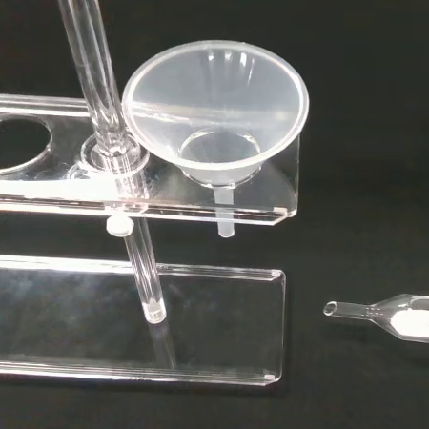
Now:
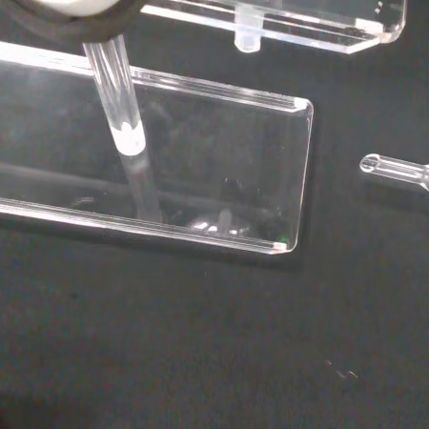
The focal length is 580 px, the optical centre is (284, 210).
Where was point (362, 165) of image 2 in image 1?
[325, 311]
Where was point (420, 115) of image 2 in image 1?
[365, 272]
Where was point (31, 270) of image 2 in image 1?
[86, 416]
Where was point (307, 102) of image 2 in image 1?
[280, 272]
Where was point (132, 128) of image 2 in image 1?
[157, 300]
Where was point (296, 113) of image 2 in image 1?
[274, 281]
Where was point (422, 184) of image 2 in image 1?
[371, 319]
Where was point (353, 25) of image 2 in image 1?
[272, 210]
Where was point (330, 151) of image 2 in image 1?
[301, 304]
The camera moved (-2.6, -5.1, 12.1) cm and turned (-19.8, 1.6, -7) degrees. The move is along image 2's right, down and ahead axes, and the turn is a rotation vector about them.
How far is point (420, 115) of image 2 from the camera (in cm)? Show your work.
In image 1: (365, 272)
Lens distortion: small
Without the rotation = (365, 272) rotated by (19.8, -1.6, 7) degrees = (354, 78)
Shift in x = 354 − 420 = -66 px
Pixels from centre = 354 − 284 = 70 px
Depth = (focal length × move right − pixels from centre × move ahead) ÷ shift = (580 × (-2.6) − 70 × 12.1) ÷ (-66) = (-1508 − 847) ÷ (-66) = -2355 ÷ (-66) = 35.7 cm
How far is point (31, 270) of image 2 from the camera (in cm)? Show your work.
In image 1: (86, 416)
Lens distortion: small
Without the rotation = (86, 416) rotated by (19.8, -1.6, 7) degrees = (68, 184)
Shift in y = 184 − 270 = -86 px
Pixels from centre = 184 − 210 = -26 px
Depth = (focal length × move down − pixels from centre × move ahead) ÷ shift = (580 × (-5.1) − (-26) × 12.1) ÷ (-86) = (-2958 − (-314.6)) ÷ (-86) = -2643.4 ÷ (-86) = 30.7 cm
